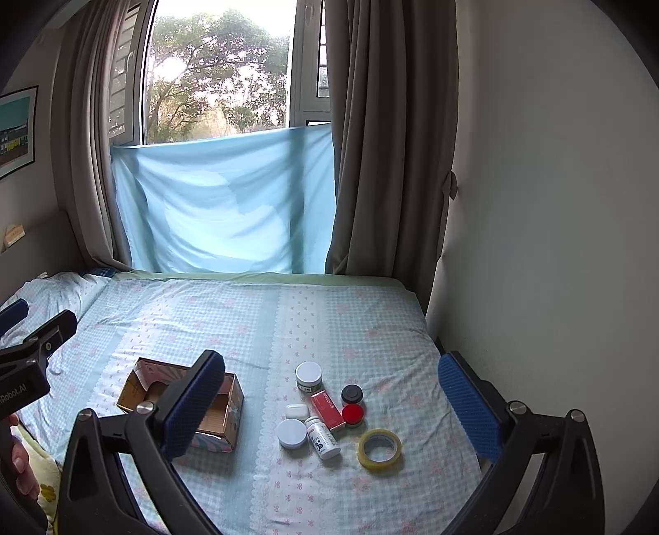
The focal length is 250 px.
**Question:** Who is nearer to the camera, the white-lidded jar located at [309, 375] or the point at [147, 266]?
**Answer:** Closer: the white-lidded jar located at [309, 375]

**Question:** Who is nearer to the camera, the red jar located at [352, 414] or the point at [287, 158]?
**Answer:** Closer: the red jar located at [352, 414]

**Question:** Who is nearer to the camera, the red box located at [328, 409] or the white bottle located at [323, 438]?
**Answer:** Closer: the white bottle

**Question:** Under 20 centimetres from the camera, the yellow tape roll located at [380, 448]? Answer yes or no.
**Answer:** No.

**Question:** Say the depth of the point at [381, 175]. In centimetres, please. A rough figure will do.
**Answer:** Around 88 centimetres.

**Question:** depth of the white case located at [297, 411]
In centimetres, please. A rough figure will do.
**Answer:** It's about 57 centimetres away.

